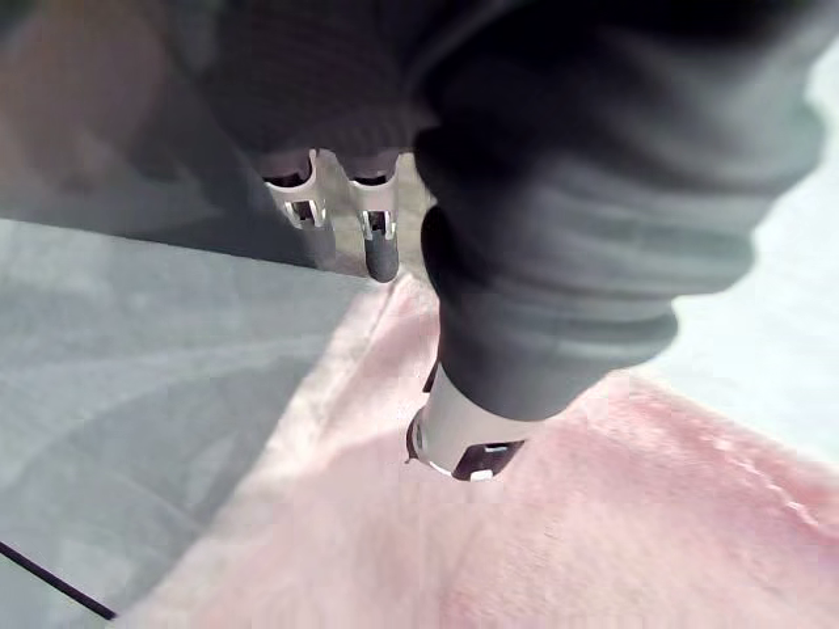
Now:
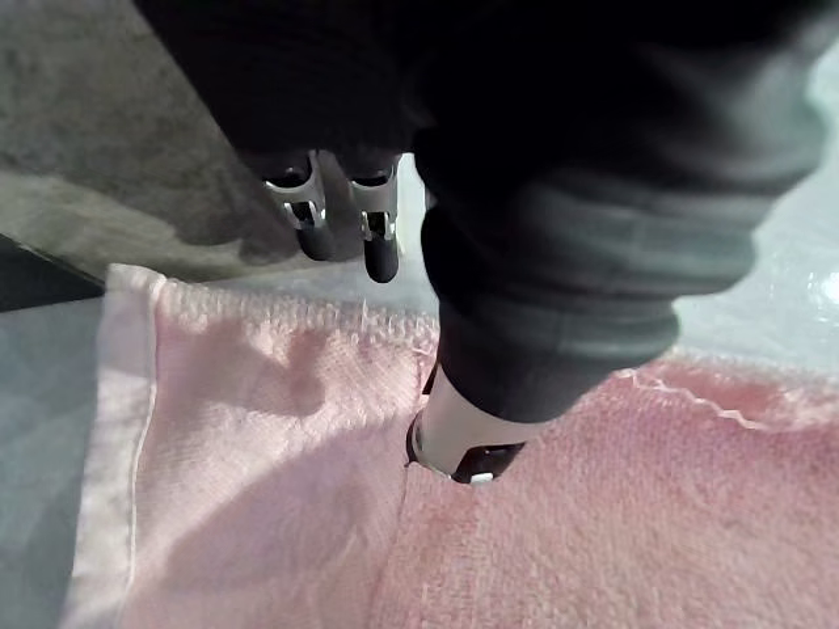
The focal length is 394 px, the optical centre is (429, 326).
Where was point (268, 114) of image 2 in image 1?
on the gripper
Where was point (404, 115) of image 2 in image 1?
on the gripper
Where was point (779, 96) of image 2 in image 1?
on the gripper
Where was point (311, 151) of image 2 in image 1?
on the gripper
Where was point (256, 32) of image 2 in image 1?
on the gripper
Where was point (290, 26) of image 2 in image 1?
on the gripper
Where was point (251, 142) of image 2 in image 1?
on the gripper
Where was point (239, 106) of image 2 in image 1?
on the gripper
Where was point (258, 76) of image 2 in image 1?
on the gripper
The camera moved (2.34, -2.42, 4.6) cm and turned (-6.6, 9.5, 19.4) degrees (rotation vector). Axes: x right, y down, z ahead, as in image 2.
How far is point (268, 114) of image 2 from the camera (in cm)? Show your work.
In image 1: it moves with the camera, so can't triangulate
Estimated depth ≈ 8.6 cm
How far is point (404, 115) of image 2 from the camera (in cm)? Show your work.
In image 1: it moves with the camera, so can't triangulate
Estimated depth ≈ 7.2 cm
